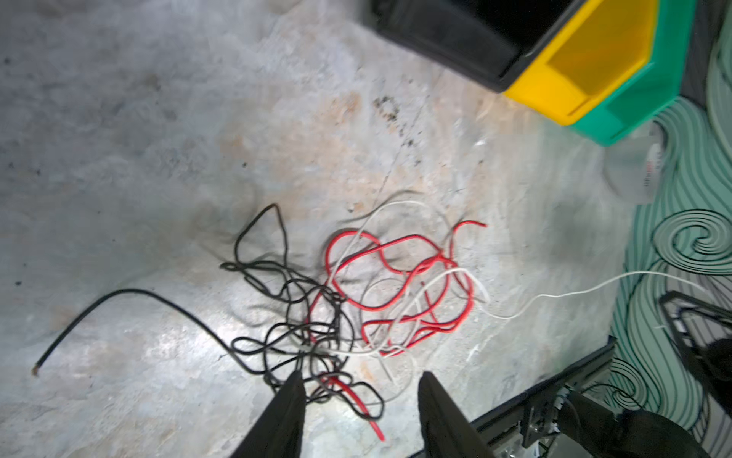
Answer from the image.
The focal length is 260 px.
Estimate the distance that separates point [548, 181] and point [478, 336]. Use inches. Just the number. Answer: 7.8
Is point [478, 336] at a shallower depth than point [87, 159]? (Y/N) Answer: N
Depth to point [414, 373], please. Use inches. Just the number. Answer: 9.3
